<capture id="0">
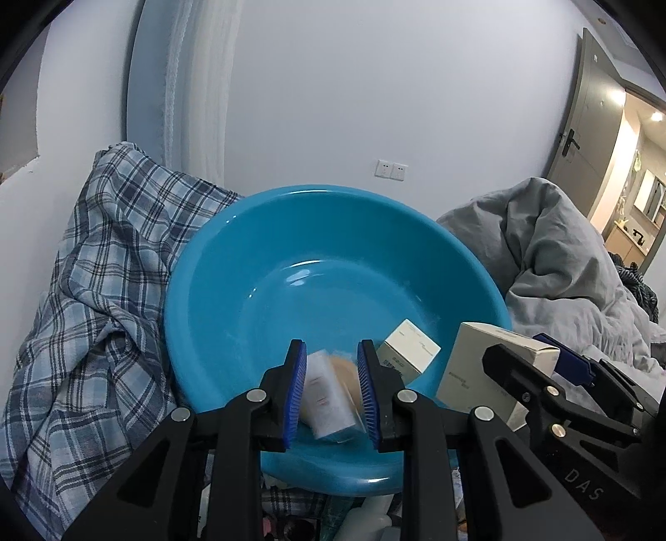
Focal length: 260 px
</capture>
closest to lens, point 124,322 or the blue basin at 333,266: point 124,322
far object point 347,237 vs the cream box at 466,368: point 347,237
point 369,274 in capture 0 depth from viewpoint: 37 cm
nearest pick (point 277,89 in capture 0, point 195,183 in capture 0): point 195,183 in capture 0
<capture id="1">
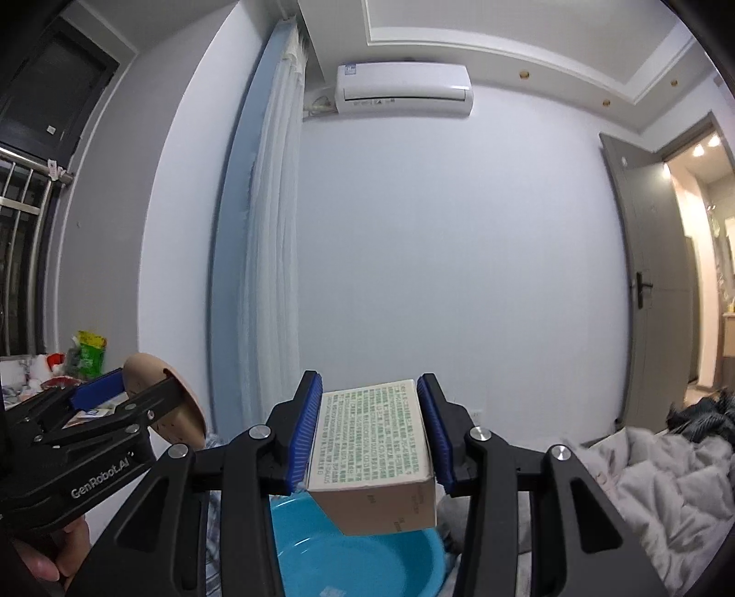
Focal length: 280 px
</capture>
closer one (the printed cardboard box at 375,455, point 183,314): the printed cardboard box at 375,455
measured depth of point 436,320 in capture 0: 32 cm
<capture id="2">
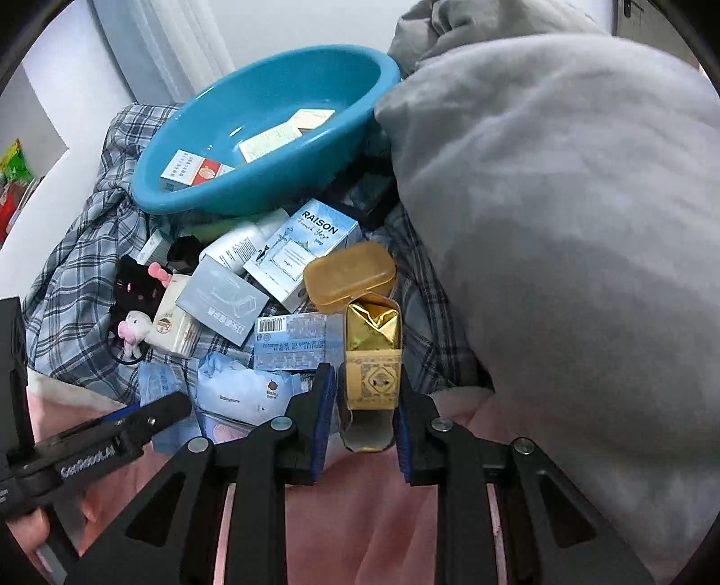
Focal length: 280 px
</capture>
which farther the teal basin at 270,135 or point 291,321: the teal basin at 270,135
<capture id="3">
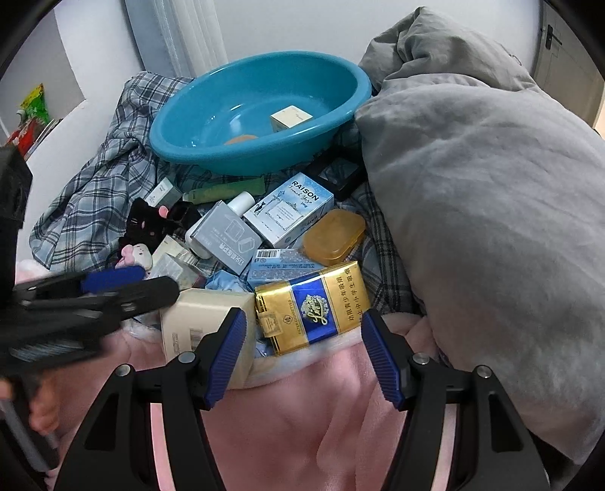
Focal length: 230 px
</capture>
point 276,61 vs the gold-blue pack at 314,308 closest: the gold-blue pack at 314,308
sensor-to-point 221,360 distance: 8 cm
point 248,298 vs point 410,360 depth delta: 9 cm
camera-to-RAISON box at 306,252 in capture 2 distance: 21 cm
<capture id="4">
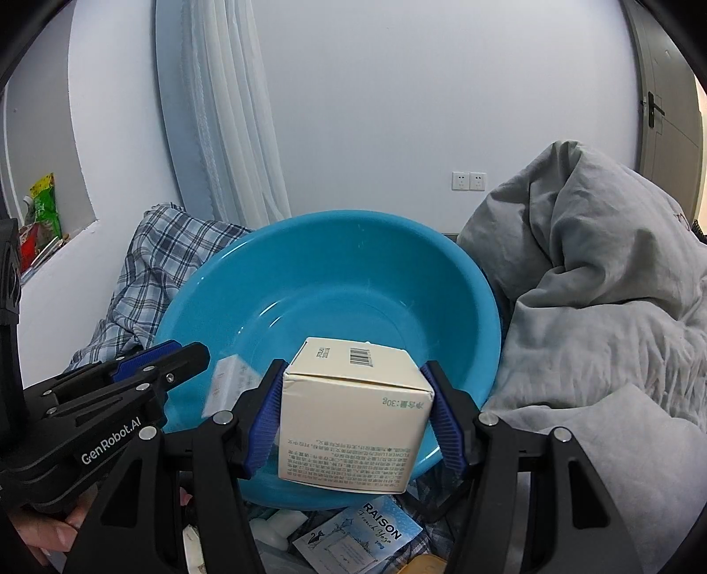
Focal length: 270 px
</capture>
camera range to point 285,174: 120 cm
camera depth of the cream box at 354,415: 9 cm
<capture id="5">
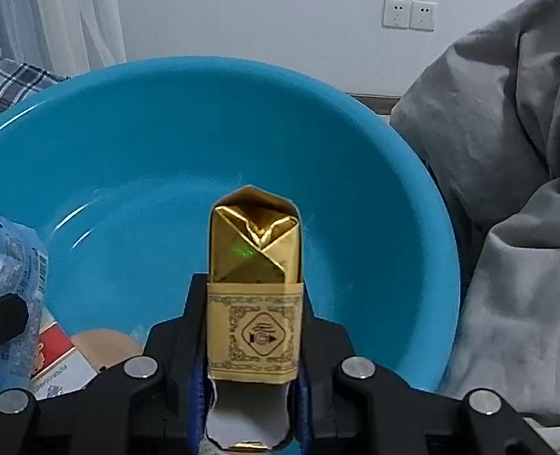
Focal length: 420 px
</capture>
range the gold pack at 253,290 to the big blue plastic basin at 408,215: 16 cm
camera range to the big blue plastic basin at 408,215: 23 cm
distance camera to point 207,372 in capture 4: 27 cm
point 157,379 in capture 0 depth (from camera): 17 cm
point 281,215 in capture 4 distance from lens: 96 cm
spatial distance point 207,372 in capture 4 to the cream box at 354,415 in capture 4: 24 cm
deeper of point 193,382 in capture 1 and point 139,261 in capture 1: point 193,382 in capture 1
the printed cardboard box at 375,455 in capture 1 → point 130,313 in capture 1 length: 78 cm
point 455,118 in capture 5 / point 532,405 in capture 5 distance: 21 cm
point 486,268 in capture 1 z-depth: 134 cm
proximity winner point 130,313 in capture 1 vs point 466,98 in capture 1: point 130,313 in capture 1
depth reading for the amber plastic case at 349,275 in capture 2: 19 cm
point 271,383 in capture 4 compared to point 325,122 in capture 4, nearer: point 271,383 in capture 4
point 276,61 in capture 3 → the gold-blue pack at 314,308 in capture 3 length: 46 cm
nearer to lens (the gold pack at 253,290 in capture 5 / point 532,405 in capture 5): the gold pack at 253,290 in capture 5
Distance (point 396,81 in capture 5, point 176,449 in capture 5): 137 cm
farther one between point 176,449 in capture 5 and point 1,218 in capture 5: point 1,218 in capture 5
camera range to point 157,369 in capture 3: 7 cm
